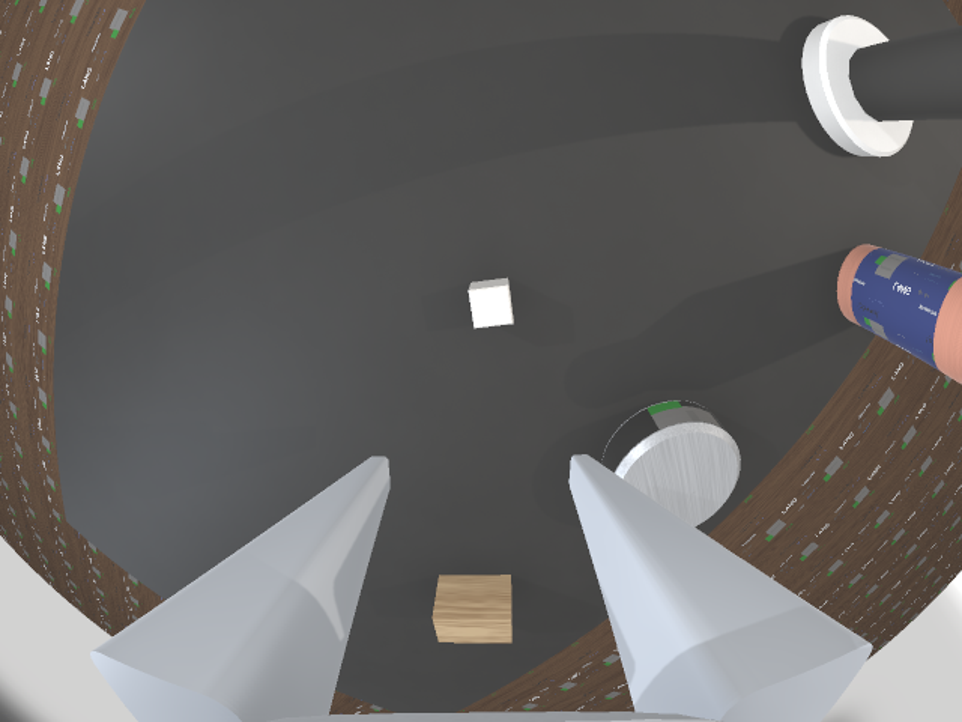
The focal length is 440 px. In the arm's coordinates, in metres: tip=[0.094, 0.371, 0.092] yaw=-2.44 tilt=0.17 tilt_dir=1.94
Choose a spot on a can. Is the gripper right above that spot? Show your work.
Can: pixel (677, 458)
Where the gripper would land: (488, 364)
Error right in the image ~ 0.106 m
Error up in the image ~ -0.040 m
Image right, in the arm's axes = (cos(yaw), sin(yaw)) = (cos(-2.44), sin(-2.44)) = (-0.764, -0.645)
Image up, in the arm's axes = (-sin(yaw), cos(yaw)) = (0.645, -0.764)
Move = error right * image right + error up * image up = 0.106 * (-0.764, -0.645) + (-0.040) * (0.645, -0.764) = (-0.107, -0.038) m
Target = tip + move = (0.094, 0.371) + (-0.107, -0.038) = (-0.013, 0.333) m
Length of the move = sqrt((-0.107)**2 + (-0.038)**2) = 0.114 m
Lined up (within 0.02 m)? 0.114 >= 0.02, so no
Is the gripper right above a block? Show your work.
Block: pixel (490, 303)
Where the gripper would land: (488, 364)
Error right in the image ~ 0.002 m
Error up in the image ~ 0.041 m
Image right, in the arm's axes = (cos(yaw), sin(yaw)) = (cos(-2.44), sin(-2.44)) = (-0.764, -0.645)
Image up, in the arm's axes = (-sin(yaw), cos(yaw)) = (0.645, -0.764)
Move = error right * image right + error up * image up = 0.002 * (-0.764, -0.645) + 0.041 * (0.645, -0.764) = (0.025, -0.033) m
Target = tip + move = (0.094, 0.371) + (0.025, -0.033) = (0.119, 0.338) m
Length of the move = sqrt(0.025**2 + (-0.033)**2) = 0.041 m
Lined up (within 0.02 m)? 0.041 >= 0.02, so no
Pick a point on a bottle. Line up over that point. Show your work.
Bottle: pixel (905, 304)
Where the gripper would land: (488, 364)
Error right in the image ~ 0.224 m
Error up in the image ~ 0.064 m
Image right, in the arm's axes = (cos(yaw), sin(yaw)) = (cos(-2.44), sin(-2.44)) = (-0.764, -0.645)
Image up, in the arm's axes = (-sin(yaw), cos(yaw)) = (0.645, -0.764)
Move = error right * image right + error up * image up = 0.224 * (-0.764, -0.645) + 0.064 * (0.645, -0.764) = (-0.130, -0.193) m
Target = tip + move = (0.094, 0.371) + (-0.130, -0.193) = (-0.036, 0.178) m
Length of the move = sqrt((-0.130)**2 + (-0.193)**2) = 0.233 m
Lined up already (within 0.02 m)? 0.233 >= 0.02, so no
